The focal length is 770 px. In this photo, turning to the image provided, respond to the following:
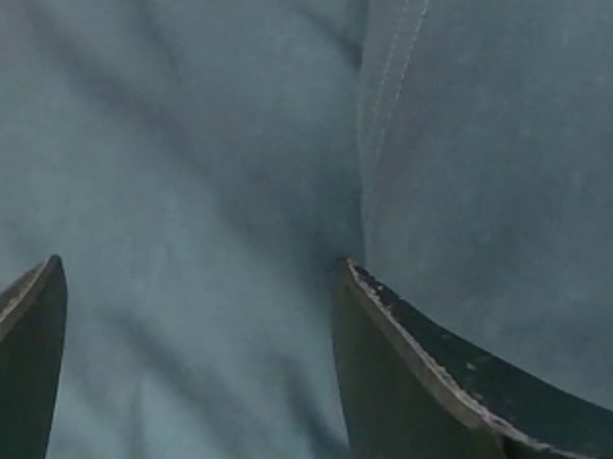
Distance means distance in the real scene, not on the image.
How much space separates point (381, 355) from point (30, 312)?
0.053 meters

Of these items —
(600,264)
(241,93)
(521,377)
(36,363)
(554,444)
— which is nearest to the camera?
(554,444)

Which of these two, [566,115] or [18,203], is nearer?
[566,115]

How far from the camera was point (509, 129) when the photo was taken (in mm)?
168

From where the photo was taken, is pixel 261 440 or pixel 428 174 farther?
pixel 261 440

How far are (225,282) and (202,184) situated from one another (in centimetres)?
2.7

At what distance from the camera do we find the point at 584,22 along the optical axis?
16.4 centimetres

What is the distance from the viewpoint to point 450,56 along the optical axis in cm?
17.1

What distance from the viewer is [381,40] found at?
0.179 m

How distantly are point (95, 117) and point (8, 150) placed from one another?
2.8 centimetres

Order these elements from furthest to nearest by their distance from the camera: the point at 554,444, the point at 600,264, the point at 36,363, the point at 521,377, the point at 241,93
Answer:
the point at 241,93
the point at 600,264
the point at 36,363
the point at 521,377
the point at 554,444

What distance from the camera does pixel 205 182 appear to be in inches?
8.08

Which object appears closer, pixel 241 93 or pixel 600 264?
pixel 600 264

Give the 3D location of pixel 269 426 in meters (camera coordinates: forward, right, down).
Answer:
(0.208, -0.010, 0.052)

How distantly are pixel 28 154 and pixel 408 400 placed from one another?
0.503 feet

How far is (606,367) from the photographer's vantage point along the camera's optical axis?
163mm

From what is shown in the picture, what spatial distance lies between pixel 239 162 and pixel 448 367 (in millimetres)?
116

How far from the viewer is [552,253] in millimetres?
166

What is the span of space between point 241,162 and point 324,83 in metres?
0.030

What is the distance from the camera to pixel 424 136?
0.173 m

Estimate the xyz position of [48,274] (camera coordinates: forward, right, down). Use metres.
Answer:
(0.135, -0.046, 0.008)

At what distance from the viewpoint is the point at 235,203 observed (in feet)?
0.666

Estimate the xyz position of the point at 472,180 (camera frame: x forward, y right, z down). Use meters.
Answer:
(0.170, 0.035, -0.011)
